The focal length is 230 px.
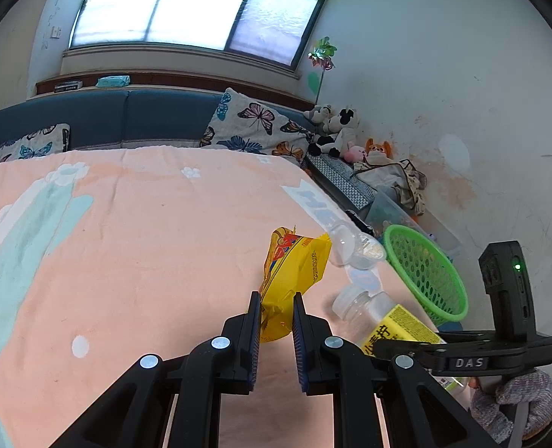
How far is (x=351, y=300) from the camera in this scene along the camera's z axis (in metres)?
0.228

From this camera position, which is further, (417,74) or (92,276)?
(417,74)

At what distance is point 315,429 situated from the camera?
5.45 inches

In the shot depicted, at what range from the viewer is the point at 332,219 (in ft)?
1.461

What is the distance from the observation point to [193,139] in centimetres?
111.2

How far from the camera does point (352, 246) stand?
1.008 ft

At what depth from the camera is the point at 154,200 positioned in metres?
0.312

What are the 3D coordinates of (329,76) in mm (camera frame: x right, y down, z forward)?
(410, -1145, 1502)

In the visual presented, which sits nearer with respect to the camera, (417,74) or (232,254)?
(232,254)

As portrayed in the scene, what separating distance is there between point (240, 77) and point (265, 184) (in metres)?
1.663

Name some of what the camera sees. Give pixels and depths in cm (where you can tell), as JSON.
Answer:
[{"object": "green mesh basket", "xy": [425, 275]}, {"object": "peach blanket", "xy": [142, 248], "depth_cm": 23.6}, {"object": "yellow snack wrapper", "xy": [293, 275], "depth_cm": 12.2}]

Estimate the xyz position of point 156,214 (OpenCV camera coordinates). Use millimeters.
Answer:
(-164, -15, 290)

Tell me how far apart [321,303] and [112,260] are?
249 mm

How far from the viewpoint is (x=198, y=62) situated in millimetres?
1417

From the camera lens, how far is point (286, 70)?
5.840ft

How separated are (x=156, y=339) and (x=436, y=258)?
62.4 centimetres

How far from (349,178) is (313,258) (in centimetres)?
113.8
